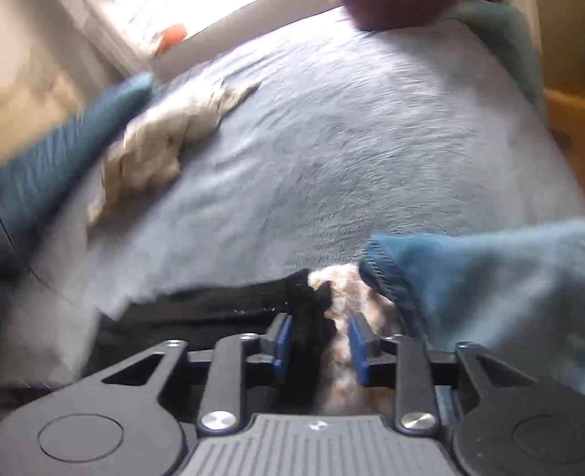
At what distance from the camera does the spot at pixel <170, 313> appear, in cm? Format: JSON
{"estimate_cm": 24.4}
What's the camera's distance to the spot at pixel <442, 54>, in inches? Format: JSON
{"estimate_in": 23.1}
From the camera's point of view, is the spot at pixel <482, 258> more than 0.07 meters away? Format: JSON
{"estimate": true}
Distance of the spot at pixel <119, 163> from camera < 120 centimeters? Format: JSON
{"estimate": true}
